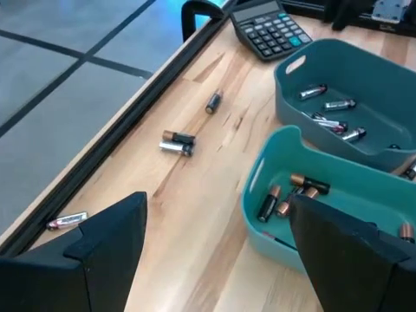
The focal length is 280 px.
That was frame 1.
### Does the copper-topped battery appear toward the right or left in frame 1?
Right.

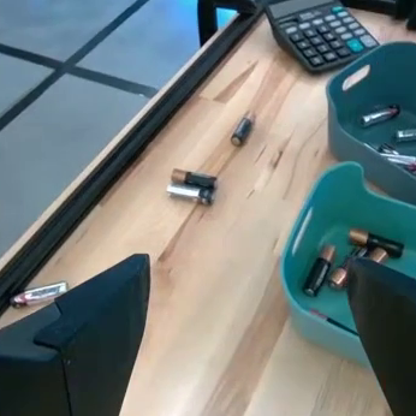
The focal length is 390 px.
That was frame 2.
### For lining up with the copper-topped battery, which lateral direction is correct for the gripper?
Right.

